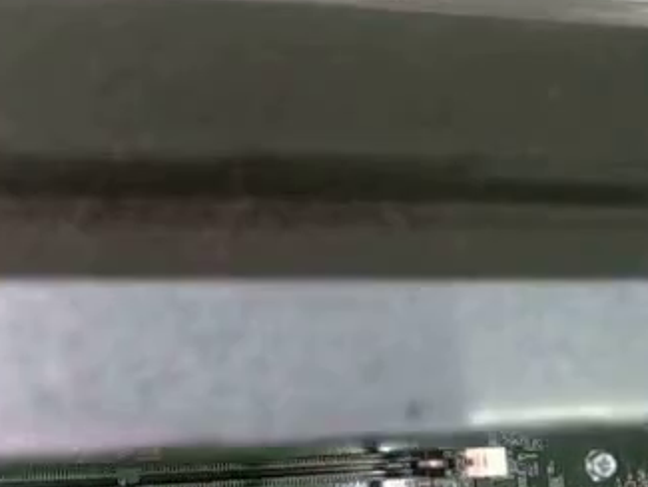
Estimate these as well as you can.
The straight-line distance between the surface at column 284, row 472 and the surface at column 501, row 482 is 4.8 cm.
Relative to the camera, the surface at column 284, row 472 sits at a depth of 17.2 cm.
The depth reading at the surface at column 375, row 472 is 17.9 cm.
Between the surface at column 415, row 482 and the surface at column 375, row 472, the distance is 1.3 cm.
